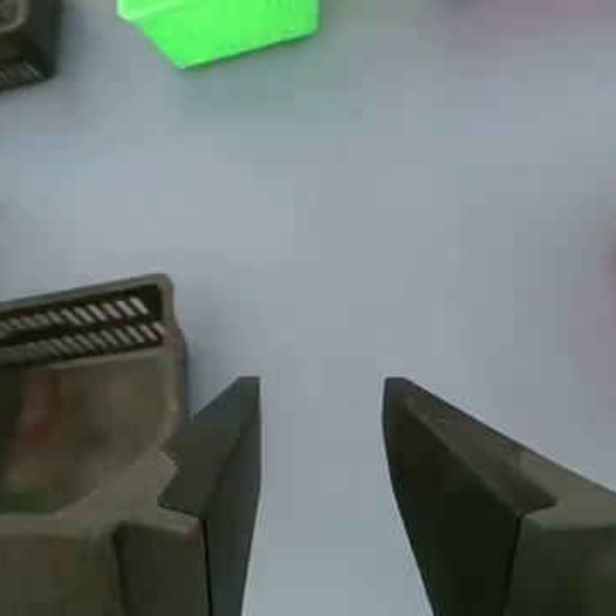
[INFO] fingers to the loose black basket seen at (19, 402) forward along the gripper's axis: 0.164 m
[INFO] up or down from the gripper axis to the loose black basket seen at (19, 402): down
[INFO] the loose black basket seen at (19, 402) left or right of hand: left
